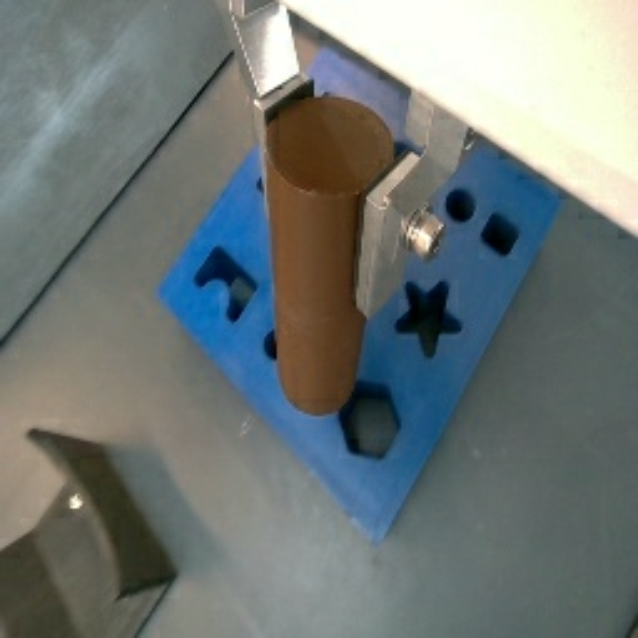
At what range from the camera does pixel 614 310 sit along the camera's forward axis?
30.4 centimetres

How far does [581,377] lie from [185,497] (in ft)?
1.069

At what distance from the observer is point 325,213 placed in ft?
0.382

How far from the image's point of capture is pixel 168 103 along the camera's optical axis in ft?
1.398

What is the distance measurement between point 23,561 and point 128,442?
10.5cm

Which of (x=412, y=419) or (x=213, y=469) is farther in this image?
(x=213, y=469)

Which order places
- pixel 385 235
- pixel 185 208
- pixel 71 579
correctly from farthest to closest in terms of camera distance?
pixel 185 208 > pixel 71 579 > pixel 385 235

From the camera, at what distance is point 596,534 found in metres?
0.269

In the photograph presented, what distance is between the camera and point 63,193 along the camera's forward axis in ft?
1.314

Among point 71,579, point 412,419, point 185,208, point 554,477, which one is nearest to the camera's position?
point 412,419

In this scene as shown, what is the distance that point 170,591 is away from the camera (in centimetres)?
31.0

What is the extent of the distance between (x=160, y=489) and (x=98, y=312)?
0.507 ft

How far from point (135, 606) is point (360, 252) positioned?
0.303 meters

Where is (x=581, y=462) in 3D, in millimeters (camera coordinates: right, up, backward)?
(198, -79, -282)

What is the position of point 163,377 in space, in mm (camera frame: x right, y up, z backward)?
(-138, -41, -360)

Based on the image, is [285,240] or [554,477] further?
[554,477]

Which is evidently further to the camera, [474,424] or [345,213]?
[474,424]

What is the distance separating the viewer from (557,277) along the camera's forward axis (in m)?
0.318

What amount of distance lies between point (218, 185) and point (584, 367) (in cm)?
35.1

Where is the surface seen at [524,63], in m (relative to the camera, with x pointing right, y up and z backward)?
(0.036, 0.033, -0.065)

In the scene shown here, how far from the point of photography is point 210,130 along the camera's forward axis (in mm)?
423

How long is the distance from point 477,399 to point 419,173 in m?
0.232

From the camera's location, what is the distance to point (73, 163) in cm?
40.0
